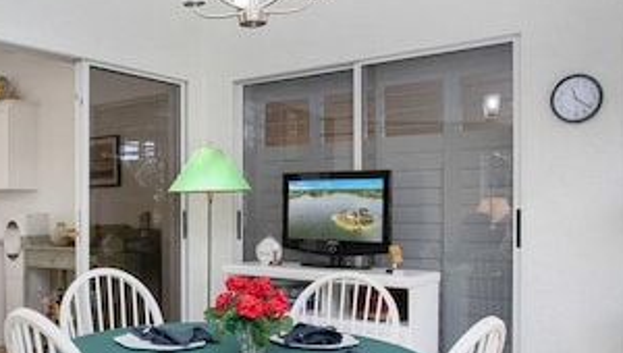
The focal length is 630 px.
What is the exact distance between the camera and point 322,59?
4.16 m

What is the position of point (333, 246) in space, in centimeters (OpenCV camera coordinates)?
(11, 42, 387)

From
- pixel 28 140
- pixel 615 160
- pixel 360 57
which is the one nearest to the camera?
pixel 615 160

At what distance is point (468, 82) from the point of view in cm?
384

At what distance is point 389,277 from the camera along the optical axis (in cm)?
345

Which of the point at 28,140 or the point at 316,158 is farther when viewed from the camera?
the point at 28,140

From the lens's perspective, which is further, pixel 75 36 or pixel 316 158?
pixel 316 158

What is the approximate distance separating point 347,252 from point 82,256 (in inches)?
63.3

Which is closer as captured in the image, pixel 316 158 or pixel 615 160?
pixel 615 160

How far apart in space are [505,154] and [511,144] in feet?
0.20

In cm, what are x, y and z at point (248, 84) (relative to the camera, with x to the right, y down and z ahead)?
(-47, -66, 455)

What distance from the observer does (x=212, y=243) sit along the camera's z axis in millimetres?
4487

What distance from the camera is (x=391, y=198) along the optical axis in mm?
3929

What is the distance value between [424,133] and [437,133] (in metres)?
0.07

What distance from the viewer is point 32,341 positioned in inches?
61.3

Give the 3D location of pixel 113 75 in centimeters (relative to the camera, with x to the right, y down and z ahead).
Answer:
(-128, -66, 394)

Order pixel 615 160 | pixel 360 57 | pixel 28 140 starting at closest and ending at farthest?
pixel 615 160 < pixel 360 57 < pixel 28 140

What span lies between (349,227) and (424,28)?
47.8 inches

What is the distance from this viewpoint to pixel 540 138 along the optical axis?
3552 mm

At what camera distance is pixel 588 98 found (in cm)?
347

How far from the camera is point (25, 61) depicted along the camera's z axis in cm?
548

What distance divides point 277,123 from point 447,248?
4.65 feet

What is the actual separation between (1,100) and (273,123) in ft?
8.71
